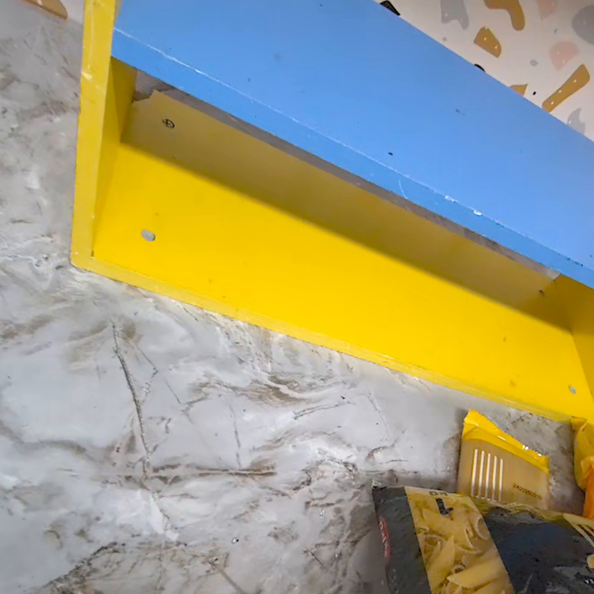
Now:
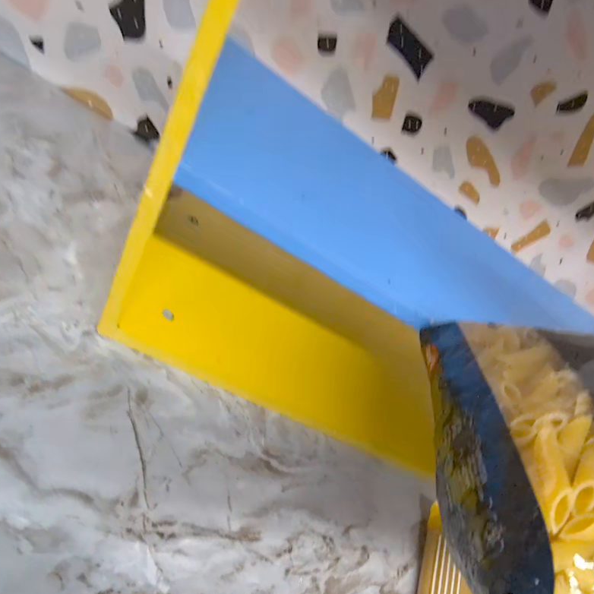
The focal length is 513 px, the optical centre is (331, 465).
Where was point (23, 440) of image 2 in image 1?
[1, 392]
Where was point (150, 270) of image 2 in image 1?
[119, 185]
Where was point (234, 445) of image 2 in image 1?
[237, 374]
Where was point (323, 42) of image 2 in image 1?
out of view
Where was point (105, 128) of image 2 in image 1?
[58, 28]
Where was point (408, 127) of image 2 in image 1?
out of view
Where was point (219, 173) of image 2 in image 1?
[167, 38]
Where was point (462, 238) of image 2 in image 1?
[480, 97]
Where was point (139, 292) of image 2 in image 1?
[113, 213]
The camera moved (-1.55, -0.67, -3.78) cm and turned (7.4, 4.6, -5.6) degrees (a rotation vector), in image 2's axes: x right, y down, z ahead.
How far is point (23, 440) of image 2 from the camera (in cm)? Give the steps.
Same point in image 1: (1, 392)
Lens distortion: small
Corrected for the turn = (1, 392) rotated by (-7.4, -4.6, 5.6) degrees = (-49, 421)
Parallax in x = -49 − 23 = -72 px
Pixels from centre = -49 − 331 = -380 px
Depth = (focal length × move right − pixels from centre × move ahead) ÷ parallax = (513 × (-1.55) − (-380) × (-3.78)) ÷ (-72) = (-795.15 − 1436.4) ÷ (-72) = -2231.55 ÷ (-72) = 31.0 cm
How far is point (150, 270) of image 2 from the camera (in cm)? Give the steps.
Same point in image 1: (119, 185)
Lens distortion: small, but non-square pixels can throw off triangulation
Estimated depth ≈ 41.7 cm
